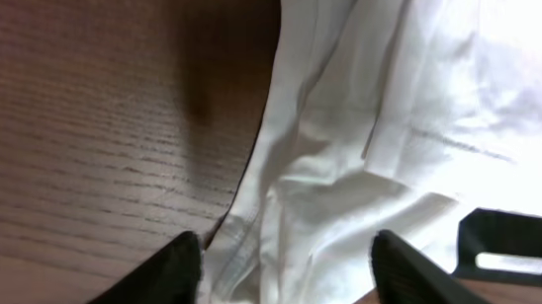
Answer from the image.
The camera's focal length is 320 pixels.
For the fingers to line up with the white fabric seen at <315, 205>, the hand should shift 13 mm right.
In the pointing direction, the distance still to close between the jaws and the white fabric seen at <315, 205> is 38 mm.
